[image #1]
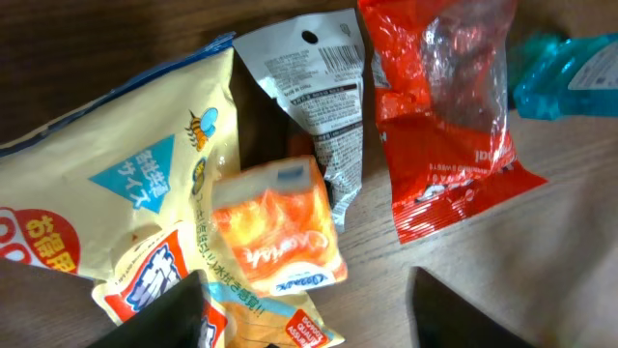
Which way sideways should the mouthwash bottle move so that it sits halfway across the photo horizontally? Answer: left
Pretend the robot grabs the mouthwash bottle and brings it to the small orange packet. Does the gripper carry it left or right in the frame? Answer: left
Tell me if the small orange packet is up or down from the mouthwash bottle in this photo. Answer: down
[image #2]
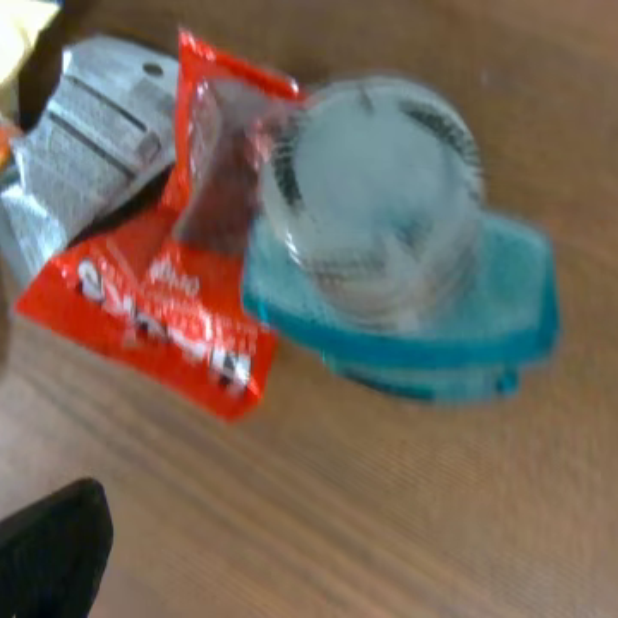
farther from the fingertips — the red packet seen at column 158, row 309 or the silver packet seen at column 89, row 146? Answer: the silver packet
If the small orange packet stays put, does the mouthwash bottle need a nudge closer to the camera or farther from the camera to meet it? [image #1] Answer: closer
